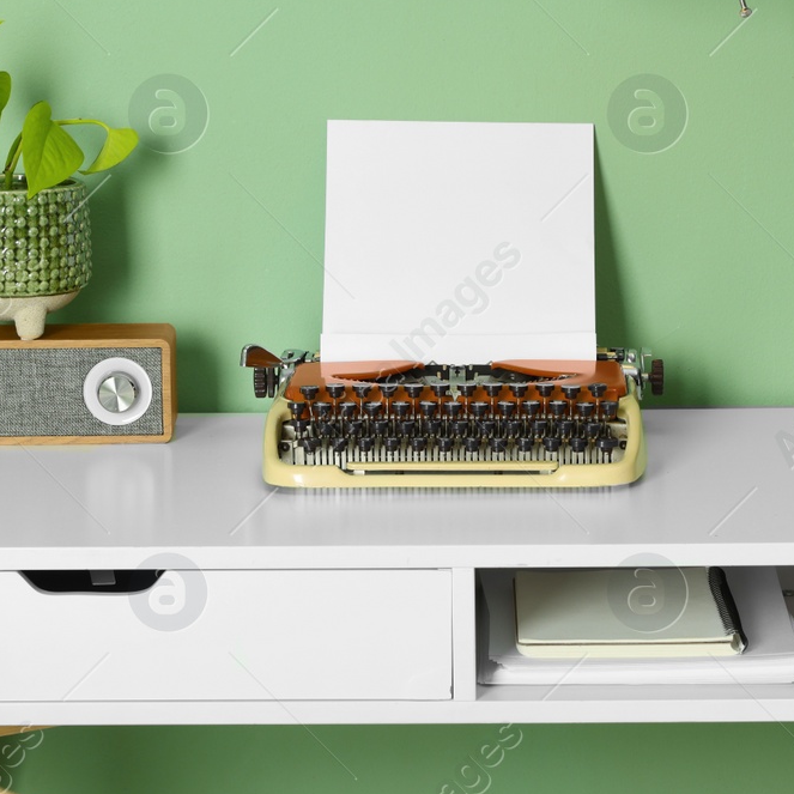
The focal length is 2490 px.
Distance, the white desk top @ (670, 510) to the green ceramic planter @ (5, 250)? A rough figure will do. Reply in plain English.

roughly 0.6m

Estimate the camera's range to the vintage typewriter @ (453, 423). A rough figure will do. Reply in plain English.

Roughly 1.9m from the viewpoint.

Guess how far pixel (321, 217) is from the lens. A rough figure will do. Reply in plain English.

Around 2.2m.

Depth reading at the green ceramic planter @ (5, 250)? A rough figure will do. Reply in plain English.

2.1m.

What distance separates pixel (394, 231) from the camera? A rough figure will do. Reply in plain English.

Its depth is about 2.1m.

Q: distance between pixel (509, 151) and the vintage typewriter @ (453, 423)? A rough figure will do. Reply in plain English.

0.3m

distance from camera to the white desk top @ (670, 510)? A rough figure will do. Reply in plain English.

It's 1.9m away.

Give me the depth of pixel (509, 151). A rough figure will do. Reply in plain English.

Close to 2.1m.

